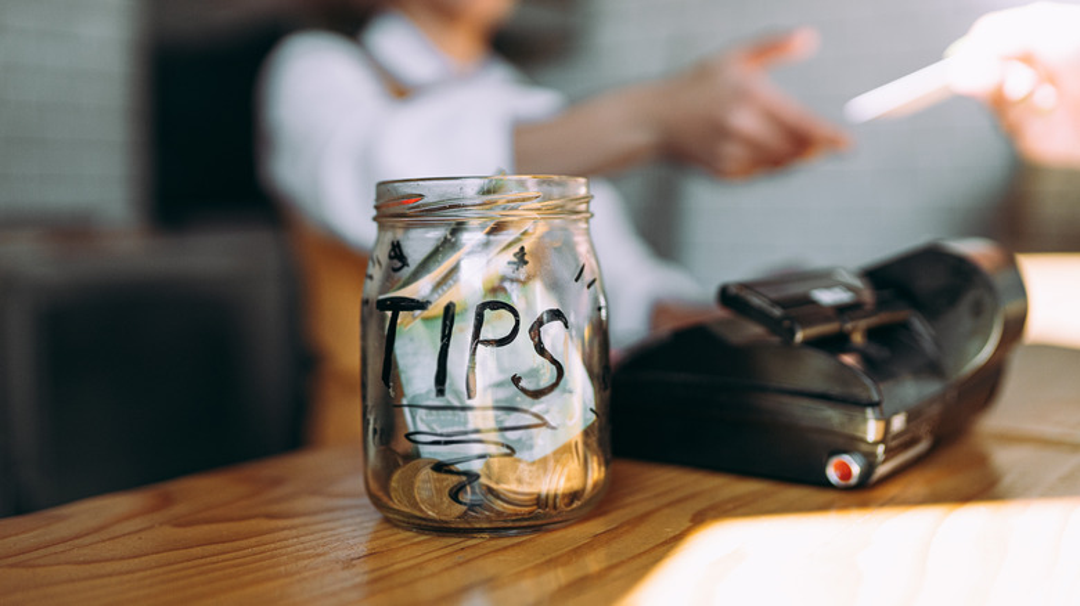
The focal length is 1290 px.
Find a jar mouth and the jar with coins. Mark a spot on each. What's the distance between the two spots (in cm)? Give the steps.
Jar mouth: pixel (481, 199), depth ≈ 50.4 cm
Jar with coins: pixel (483, 356), depth ≈ 50.1 cm
Gap in the image plane ≈ 6.1 cm
Depth gap = 50.4 - 50.1 = 0.3 cm
Distance = sqrt(gap in the image plane^2 + depth gap^2) = sqrt(6.1^2 + 0.3^2) = 6.1 cm
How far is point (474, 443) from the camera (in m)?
0.500
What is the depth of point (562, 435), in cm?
51.0
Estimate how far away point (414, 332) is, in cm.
50.7
